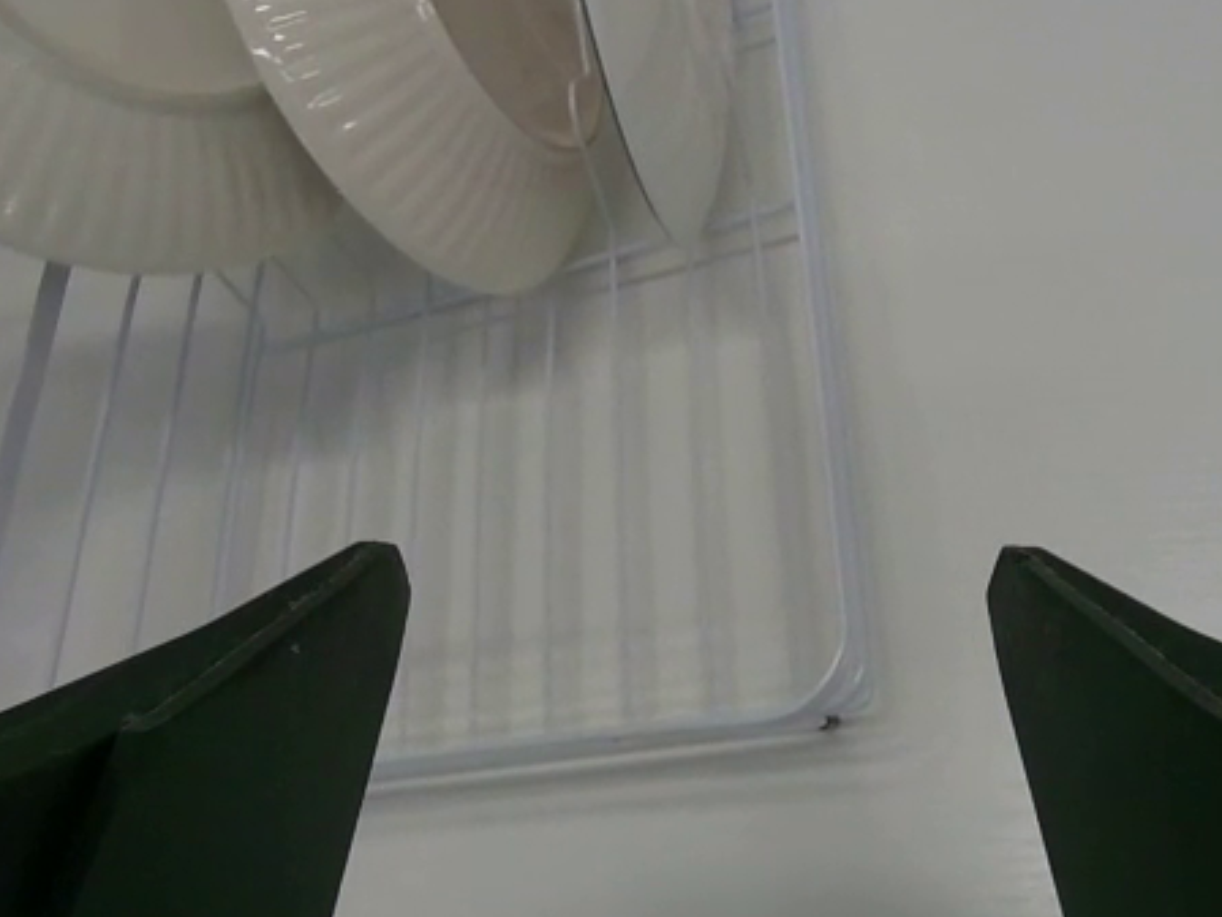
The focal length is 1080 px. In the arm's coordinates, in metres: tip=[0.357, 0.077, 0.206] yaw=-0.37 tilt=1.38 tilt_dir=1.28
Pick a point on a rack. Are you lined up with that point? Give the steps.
Rack: pixel (600, 461)
Where the gripper would land, going straight down: (972, 806)
Error right in the image ~ -0.127 m
Error up in the image ~ 0.139 m
Image right, in the arm's axes = (cos(yaw), sin(yaw)) = (cos(-0.37), sin(-0.37)) = (0.932, -0.362)
Image up, in the arm's axes = (-sin(yaw), cos(yaw)) = (0.362, 0.932)
Move = error right * image right + error up * image up = -0.127 * (0.932, -0.362) + 0.139 * (0.362, 0.932) = (-0.068, 0.176) m
Goal = tip + move = (0.357, 0.077) + (-0.068, 0.176) = (0.289, 0.253) m
Distance to move = sqrt((-0.068)**2 + 0.176**2) = 0.189 m
Lined up (within 0.02 m)? 0.189 >= 0.02, so no
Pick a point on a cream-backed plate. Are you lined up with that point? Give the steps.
Cream-backed plate: pixel (39, 69)
Where the gripper would land, going straight down: (972, 806)
Error right in the image ~ -0.213 m
Error up in the image ~ 0.195 m
Image right, in the arm's axes = (cos(yaw), sin(yaw)) = (cos(-0.37), sin(-0.37)) = (0.932, -0.362)
Image up, in the arm's axes = (-sin(yaw), cos(yaw)) = (0.362, 0.932)
Move = error right * image right + error up * image up = -0.213 * (0.932, -0.362) + 0.195 * (0.362, 0.932) = (-0.128, 0.259) m
Goal = tip + move = (0.357, 0.077) + (-0.128, 0.259) = (0.229, 0.336) m
Distance to move = sqrt((-0.128)**2 + 0.259**2) = 0.289 m
Lined up (within 0.02 m)? 0.289 >= 0.02, so no
